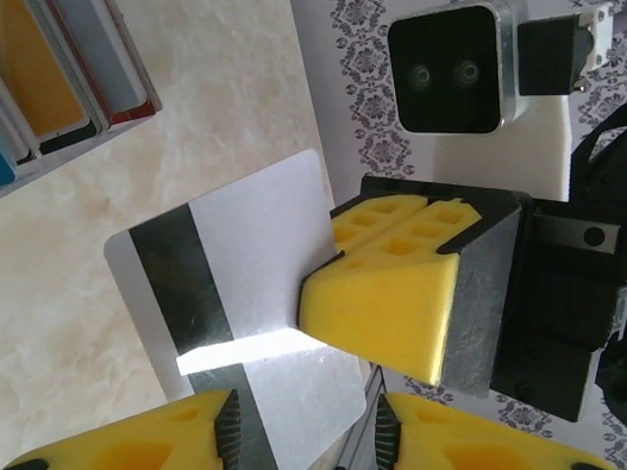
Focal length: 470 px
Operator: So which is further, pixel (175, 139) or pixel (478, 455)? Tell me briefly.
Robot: For pixel (175, 139) versus pixel (478, 455), the deeper object is pixel (175, 139).
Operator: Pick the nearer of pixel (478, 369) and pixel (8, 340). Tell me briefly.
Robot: Looking at pixel (478, 369) and pixel (8, 340), the camera sits closer to pixel (478, 369).
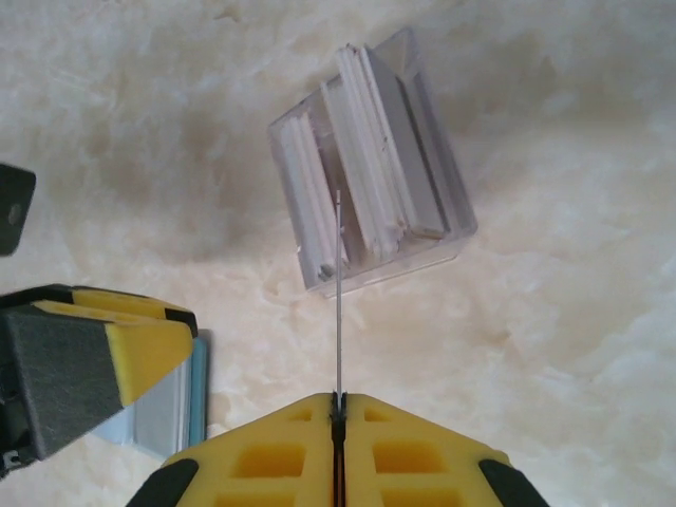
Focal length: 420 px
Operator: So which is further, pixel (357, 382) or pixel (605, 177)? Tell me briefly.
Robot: For pixel (357, 382) versus pixel (605, 177), the deeper object is pixel (357, 382).
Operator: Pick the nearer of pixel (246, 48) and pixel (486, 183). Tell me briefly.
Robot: Looking at pixel (246, 48) and pixel (486, 183), the camera sits closer to pixel (486, 183).
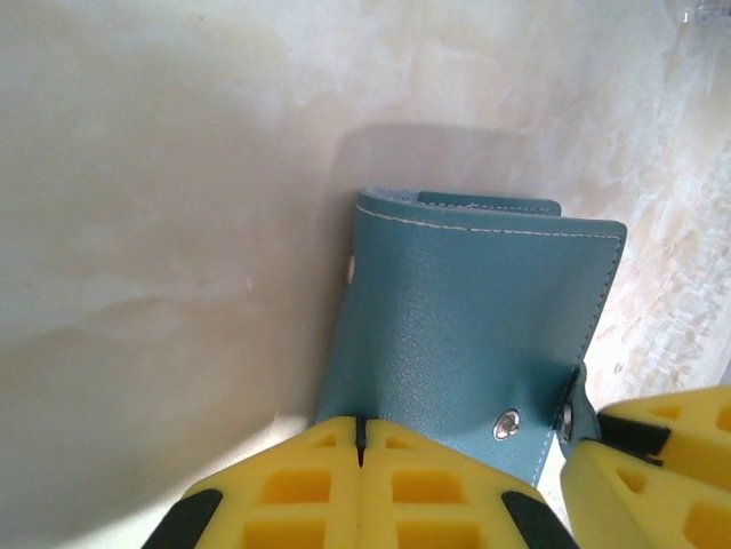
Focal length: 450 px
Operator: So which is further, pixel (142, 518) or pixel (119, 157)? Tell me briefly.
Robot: For pixel (142, 518) versus pixel (119, 157), the deeper object is pixel (142, 518).
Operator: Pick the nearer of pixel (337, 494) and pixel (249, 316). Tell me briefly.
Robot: Looking at pixel (337, 494) and pixel (249, 316), the camera sits closer to pixel (337, 494).
